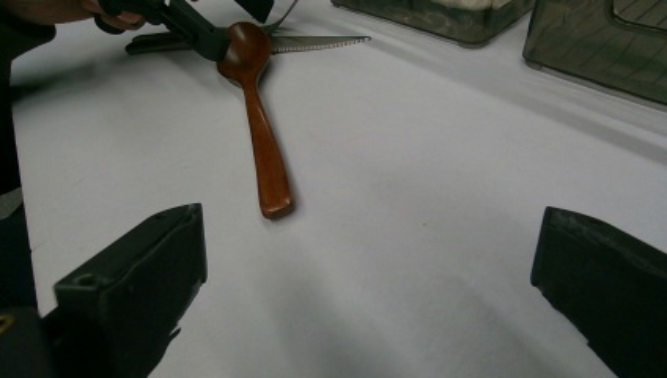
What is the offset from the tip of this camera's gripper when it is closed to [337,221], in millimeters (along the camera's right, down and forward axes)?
(-7, 7, 35)

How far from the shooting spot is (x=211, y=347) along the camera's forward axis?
12.4 centimetres

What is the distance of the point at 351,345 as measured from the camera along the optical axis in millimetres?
114

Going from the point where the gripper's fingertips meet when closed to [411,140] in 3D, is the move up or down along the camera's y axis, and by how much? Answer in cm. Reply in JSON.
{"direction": "up", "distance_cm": 3.0}

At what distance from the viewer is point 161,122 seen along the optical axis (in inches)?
9.07

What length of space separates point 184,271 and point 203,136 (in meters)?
0.152

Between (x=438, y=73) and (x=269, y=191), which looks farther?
(x=438, y=73)

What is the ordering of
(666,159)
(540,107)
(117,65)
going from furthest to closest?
1. (117,65)
2. (540,107)
3. (666,159)

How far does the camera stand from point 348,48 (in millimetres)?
238

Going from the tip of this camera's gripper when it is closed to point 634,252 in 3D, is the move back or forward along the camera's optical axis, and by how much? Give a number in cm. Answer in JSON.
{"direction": "back", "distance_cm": 5.2}

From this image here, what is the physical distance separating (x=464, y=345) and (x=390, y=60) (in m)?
0.171

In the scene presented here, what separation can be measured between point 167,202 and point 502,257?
158mm

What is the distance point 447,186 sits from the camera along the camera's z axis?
5.77 inches

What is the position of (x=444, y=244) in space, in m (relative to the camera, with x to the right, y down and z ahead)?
(0.042, 0.021, 0.130)

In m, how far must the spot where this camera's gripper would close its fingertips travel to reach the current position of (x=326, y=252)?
0.035

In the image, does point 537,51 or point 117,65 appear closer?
point 537,51

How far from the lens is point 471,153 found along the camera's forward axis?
0.155m

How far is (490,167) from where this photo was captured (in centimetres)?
14.8

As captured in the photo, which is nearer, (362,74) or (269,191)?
(269,191)

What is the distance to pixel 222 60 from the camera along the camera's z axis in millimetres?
229

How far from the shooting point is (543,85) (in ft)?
0.568

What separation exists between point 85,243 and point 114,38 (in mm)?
276

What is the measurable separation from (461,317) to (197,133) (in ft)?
0.586

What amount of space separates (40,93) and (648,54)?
0.424 m

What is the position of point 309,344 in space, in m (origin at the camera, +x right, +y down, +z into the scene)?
(-0.008, 0.053, 0.117)

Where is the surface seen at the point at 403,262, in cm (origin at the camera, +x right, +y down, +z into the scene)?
(2.7, 2.8, 12.9)

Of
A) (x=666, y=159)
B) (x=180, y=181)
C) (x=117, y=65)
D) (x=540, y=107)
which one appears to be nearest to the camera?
(x=666, y=159)
